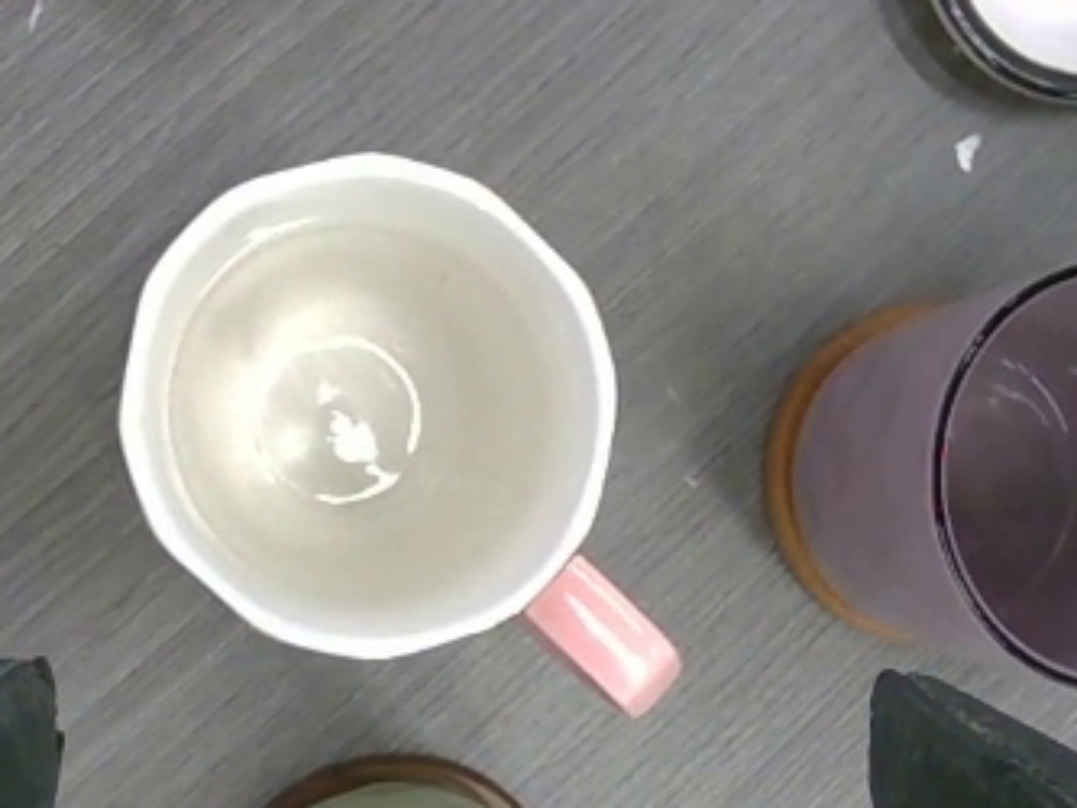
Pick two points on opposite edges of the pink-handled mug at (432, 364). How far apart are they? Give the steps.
Real size ≈ 8.1 cm
Opposite edges: (374, 659), (468, 183)
Size in the image = sqrt((468 - 374)^2 + (659 - 183)^2) = 485 px
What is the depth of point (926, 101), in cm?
37.1
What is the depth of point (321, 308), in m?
0.327
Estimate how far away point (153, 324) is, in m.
0.226
